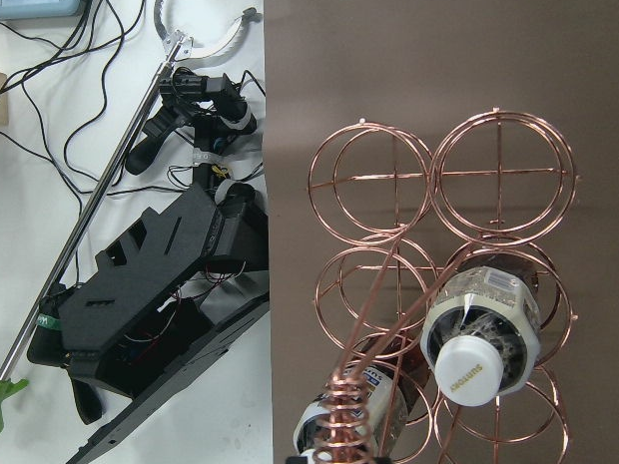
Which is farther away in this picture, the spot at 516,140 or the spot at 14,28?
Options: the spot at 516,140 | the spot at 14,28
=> the spot at 14,28
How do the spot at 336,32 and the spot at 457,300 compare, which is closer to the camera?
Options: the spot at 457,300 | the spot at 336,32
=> the spot at 457,300
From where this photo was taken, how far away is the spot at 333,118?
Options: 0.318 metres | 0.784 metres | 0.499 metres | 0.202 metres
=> 0.499 metres
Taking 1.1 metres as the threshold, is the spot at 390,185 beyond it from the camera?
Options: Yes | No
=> No
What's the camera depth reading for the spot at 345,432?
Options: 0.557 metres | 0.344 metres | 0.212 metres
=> 0.212 metres
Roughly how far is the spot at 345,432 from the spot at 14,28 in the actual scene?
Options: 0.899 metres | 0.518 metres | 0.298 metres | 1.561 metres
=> 0.899 metres
